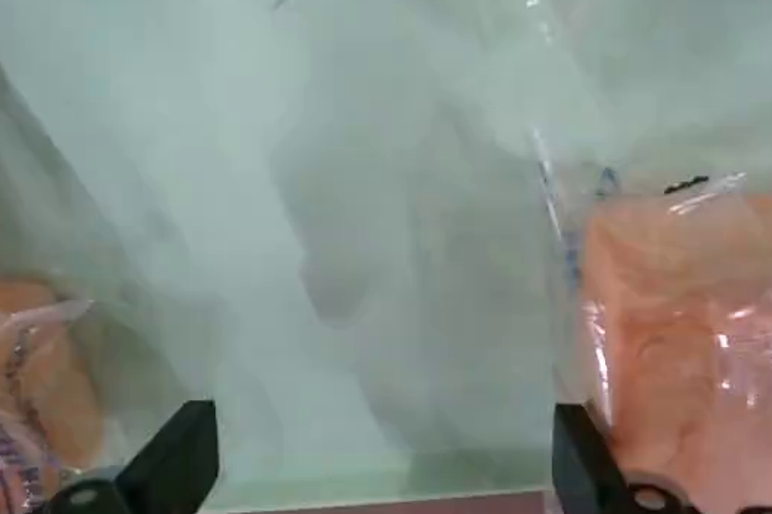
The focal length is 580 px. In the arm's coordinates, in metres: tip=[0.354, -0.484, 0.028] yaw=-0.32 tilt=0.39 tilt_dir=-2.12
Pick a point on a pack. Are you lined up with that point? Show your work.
Pack: pixel (712, 305)
Where the gripper would land: (401, 344)
Error right in the picture ≈ 0.079 m
Error up in the picture ≈ 0.036 m
Picture right, in the arm's axes = (cos(yaw), sin(yaw)) = (cos(-0.32), sin(-0.32)) = (0.949, -0.315)
Picture up, in the arm's axes = (-sin(yaw), cos(yaw)) = (0.315, 0.949)
Move = error right × picture right + error up × picture up = 0.079 × (0.949, -0.315) + 0.036 × (0.315, 0.949) = (0.086, 0.009) m
Goal = tip + move = (0.354, -0.484) + (0.086, 0.009) = (0.440, -0.475) m
Length of the move = √(0.086² + 0.009²) = 0.086 m
Lined up (within 0.02 m)? 0.086 ≥ 0.02, so no
